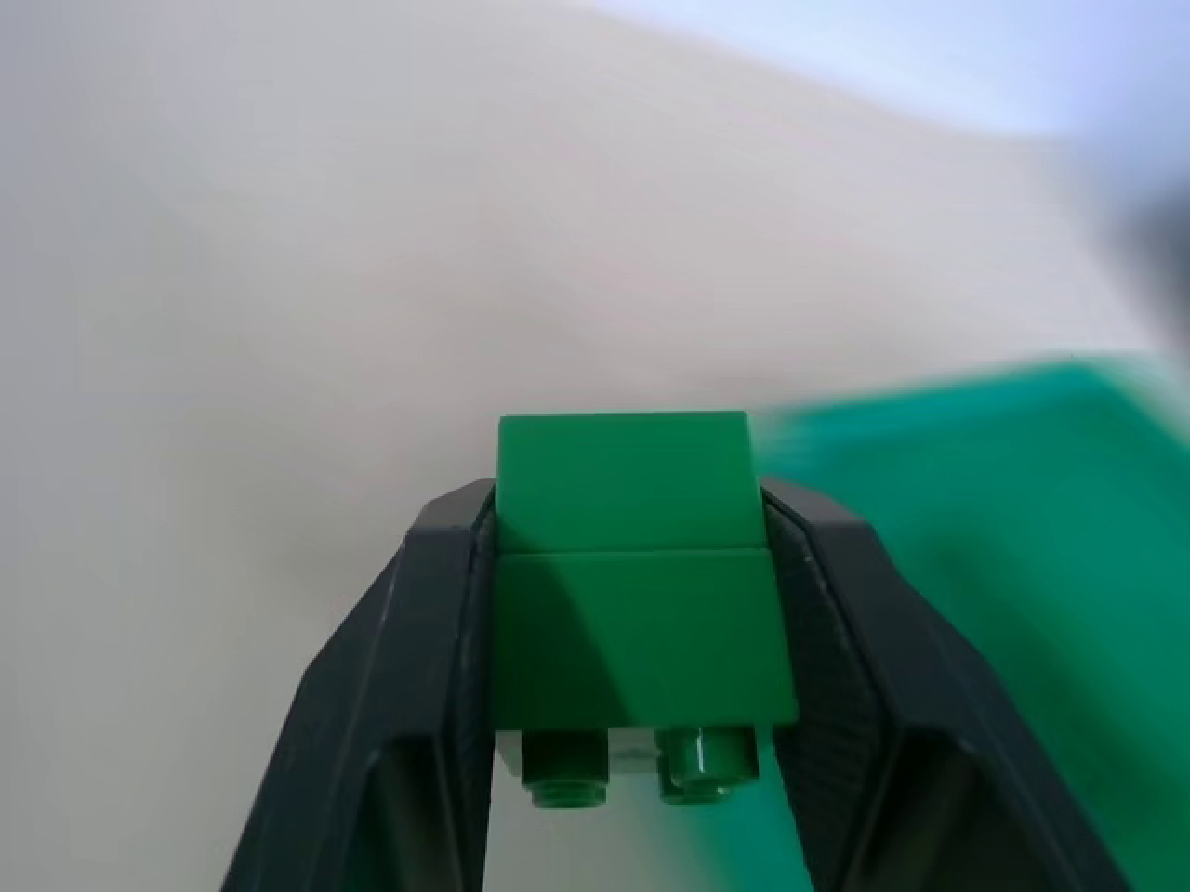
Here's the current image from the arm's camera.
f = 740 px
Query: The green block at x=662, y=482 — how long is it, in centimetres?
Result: 3.0 centimetres
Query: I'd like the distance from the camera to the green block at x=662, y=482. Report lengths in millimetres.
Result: 85 millimetres
